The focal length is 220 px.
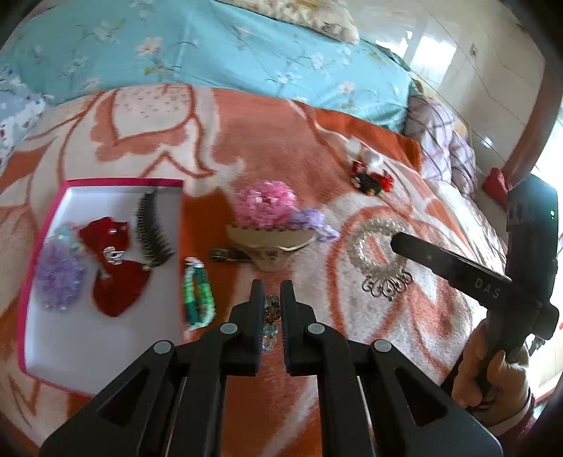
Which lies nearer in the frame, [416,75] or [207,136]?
[207,136]

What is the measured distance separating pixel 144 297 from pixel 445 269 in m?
0.28

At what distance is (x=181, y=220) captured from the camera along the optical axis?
0.25 metres

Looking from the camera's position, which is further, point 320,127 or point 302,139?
point 320,127

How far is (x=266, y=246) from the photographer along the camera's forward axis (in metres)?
0.25

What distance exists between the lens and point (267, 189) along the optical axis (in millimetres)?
303

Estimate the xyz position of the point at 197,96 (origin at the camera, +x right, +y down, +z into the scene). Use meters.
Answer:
(-0.166, -0.306, 0.405)

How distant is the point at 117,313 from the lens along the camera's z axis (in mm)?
177

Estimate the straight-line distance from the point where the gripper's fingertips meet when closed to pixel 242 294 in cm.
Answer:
12.3

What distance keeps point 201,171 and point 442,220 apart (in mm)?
585

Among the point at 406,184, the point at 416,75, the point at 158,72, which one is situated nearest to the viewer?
the point at 158,72

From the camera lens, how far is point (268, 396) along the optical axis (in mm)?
164

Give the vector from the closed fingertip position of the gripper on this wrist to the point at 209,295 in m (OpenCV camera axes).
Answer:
(-0.069, 0.037, 0.100)

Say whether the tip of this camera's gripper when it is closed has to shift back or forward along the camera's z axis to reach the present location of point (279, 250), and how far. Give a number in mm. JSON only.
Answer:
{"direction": "forward", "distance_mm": 119}

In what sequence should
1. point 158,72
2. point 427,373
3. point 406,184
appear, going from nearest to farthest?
point 427,373 → point 158,72 → point 406,184

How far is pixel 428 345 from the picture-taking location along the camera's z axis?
0.704 ft

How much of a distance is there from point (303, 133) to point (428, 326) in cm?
47.6

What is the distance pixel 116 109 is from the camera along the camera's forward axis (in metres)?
0.34

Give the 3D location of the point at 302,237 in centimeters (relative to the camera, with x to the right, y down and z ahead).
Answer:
(3.8, 0.9, 26.6)

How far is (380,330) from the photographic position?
22.2 cm

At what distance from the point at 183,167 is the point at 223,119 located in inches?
6.71

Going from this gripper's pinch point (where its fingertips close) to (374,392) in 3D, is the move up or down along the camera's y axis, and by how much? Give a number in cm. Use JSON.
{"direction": "down", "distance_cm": 1.9}

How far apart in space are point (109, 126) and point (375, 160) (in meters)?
0.61

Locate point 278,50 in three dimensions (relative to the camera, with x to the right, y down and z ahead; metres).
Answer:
(0.019, -0.469, 0.420)

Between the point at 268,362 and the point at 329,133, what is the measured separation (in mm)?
537

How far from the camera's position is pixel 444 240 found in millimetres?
385

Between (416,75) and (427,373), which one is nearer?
(427,373)
